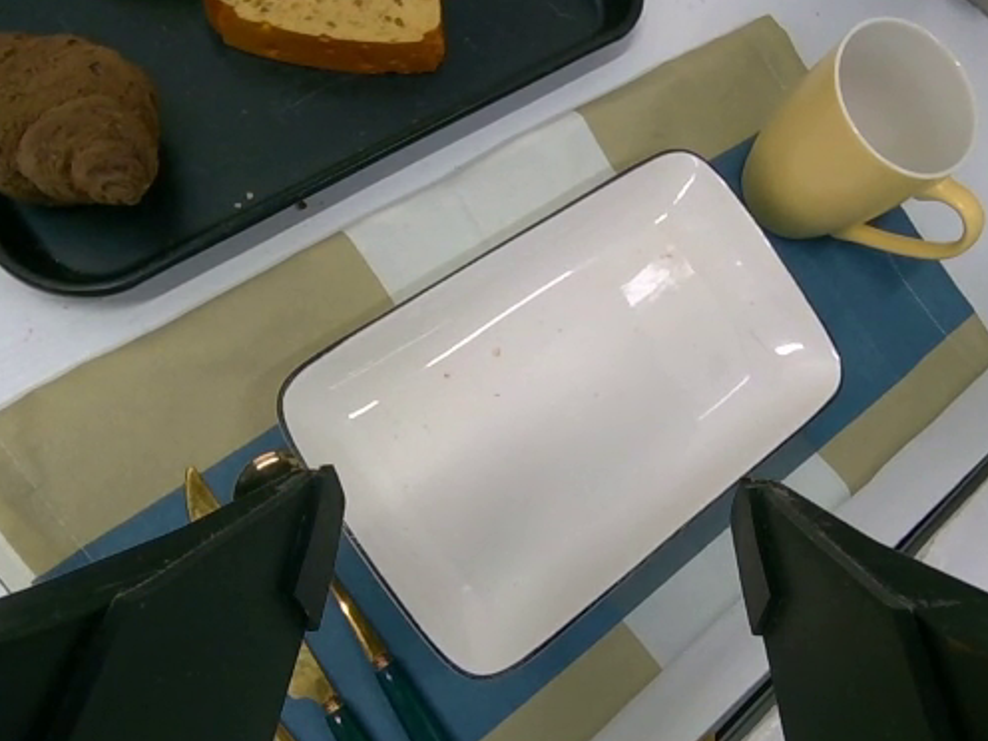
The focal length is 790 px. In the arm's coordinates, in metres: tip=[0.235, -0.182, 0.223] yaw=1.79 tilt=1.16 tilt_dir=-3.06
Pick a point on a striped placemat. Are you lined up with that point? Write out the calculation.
Striped placemat: at (70, 471)
Spot straight below the gripper: (409, 558)
Offset right in the picture ≈ -0.133 m
Offset up in the picture ≈ 0.031 m
Picture right, in the arm's axes = (cos(yaw), sin(yaw)) = (cos(1.79), sin(1.79)) = (-0.217, 0.976)
Picture up, in the arm's axes = (-sin(yaw), cos(yaw)) = (-0.976, -0.217)
Move = offset right * picture right + offset up * picture up = -0.133 * (-0.217, 0.976) + 0.031 * (-0.976, -0.217) = (-0.001, -0.137) m
New position = tip + move = (0.235, -0.182) + (-0.001, -0.137) = (0.234, -0.319) m
Distance to move = sqrt((-0.001)^2 + (-0.137)^2) = 0.137 m
Lined up (within 0.02 m)? 0.137 >= 0.02, so no
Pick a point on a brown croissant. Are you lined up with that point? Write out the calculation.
Brown croissant: at (56, 116)
Spot straight below the gripper: (409, 558)
Offset right in the picture ≈ -0.142 m
Offset up in the picture ≈ 0.150 m
Picture right, in the arm's axes = (cos(yaw), sin(yaw)) = (cos(1.79), sin(1.79)) = (-0.217, 0.976)
Picture up, in the arm's axes = (-sin(yaw), cos(yaw)) = (-0.976, -0.217)
Move = offset right * picture right + offset up * picture up = -0.142 * (-0.217, 0.976) + 0.150 * (-0.976, -0.217) = (-0.116, -0.171) m
New position = tip + move = (0.235, -0.182) + (-0.116, -0.171) = (0.119, -0.353) m
Distance to move = sqrt((-0.116)^2 + (-0.171)^2) = 0.207 m
Lined up (within 0.02 m)? 0.207 >= 0.02, so no
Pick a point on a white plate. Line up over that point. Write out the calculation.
White plate: at (520, 429)
Spot straight below the gripper: (409, 558)
Offset right in the picture ≈ 0.048 m
Offset up in the picture ≈ 0.061 m
Picture right, in the arm's axes = (cos(yaw), sin(yaw)) = (cos(1.79), sin(1.79)) = (-0.217, 0.976)
Picture up, in the arm's axes = (-sin(yaw), cos(yaw)) = (-0.976, -0.217)
Move = offset right * picture right + offset up * picture up = 0.048 * (-0.217, 0.976) + 0.061 * (-0.976, -0.217) = (-0.070, 0.034) m
New position = tip + move = (0.235, -0.182) + (-0.070, 0.034) = (0.165, -0.148) m
Distance to move = sqrt((-0.070)^2 + 0.034^2) = 0.078 m
Lined up already (within 0.02 m)? 0.078 >= 0.02, so no
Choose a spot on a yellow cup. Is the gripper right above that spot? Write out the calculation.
Yellow cup: at (885, 126)
Spot straight below the gripper: (409, 558)
Offset right in the picture ≈ 0.226 m
Offset up in the picture ≈ 0.225 m
Picture right, in the arm's axes = (cos(yaw), sin(yaw)) = (cos(1.79), sin(1.79)) = (-0.217, 0.976)
Picture up, in the arm's axes = (-sin(yaw), cos(yaw)) = (-0.976, -0.217)
Move = offset right * picture right + offset up * picture up = 0.226 * (-0.217, 0.976) + 0.225 * (-0.976, -0.217) = (-0.269, 0.172) m
New position = tip + move = (0.235, -0.182) + (-0.269, 0.172) = (-0.034, -0.010) m
Distance to move = sqrt((-0.269)^2 + 0.172^2) = 0.319 m
Lined up (within 0.02 m)? 0.319 >= 0.02, so no
